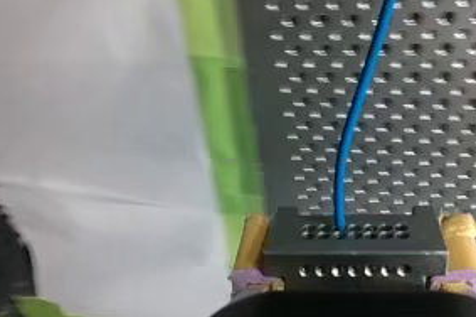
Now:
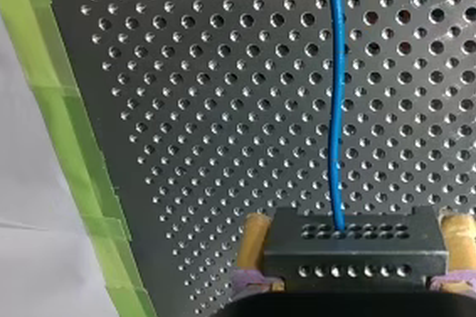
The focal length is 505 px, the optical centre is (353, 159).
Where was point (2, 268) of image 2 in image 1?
[119, 245]
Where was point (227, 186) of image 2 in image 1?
[384, 165]
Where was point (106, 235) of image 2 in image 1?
[240, 212]
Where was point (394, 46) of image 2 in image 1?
out of view
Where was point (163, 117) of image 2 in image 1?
[330, 91]
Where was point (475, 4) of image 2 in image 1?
out of view
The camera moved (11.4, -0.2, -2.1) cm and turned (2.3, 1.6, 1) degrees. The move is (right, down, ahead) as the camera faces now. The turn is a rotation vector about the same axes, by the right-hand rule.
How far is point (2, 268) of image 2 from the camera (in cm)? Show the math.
Same point in image 1: (119, 245)
Lens distortion: small
Without the rotation = (119, 245) rotated by (-2.3, -1.6, -1) degrees = (101, 272)
Disparity in x = 101 - 2 = 99 px
Pixels from centre = 101 - 353 = -252 px
Depth = (focal length * move right - pixels from centre * move ahead) / disparity = (505 * 11.4 - (-252) * (-2.1)) / 99 = (5757 - 529.2) / 99 = 5227.8 / 99 = 52.8 cm
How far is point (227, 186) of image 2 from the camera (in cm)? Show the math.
Same point in image 1: (384, 165)
Lens distortion: small
Without the rotation = (384, 165) rotated by (-2.3, -1.6, -1) degrees = (370, 185)
Disparity in x = 370 - 227 = 143 px
Pixels from centre = 370 - 353 = 17 px
Depth = (focal length * move right - pixels from centre * move ahead) / disparity = (505 * 11.4 - 17 * (-2.1)) / 143 = (5757 - (-35.7)) / 143 = 5792.7 / 143 = 40.5 cm
